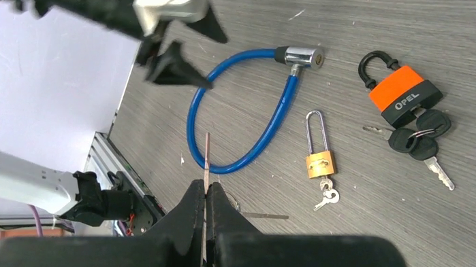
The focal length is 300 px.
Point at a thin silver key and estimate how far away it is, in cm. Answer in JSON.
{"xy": [432, 164], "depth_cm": 25.5}
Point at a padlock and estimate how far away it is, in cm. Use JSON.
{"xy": [404, 92], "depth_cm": 26.2}
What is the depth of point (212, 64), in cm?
50.2
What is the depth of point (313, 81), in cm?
35.6
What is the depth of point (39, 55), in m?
0.688
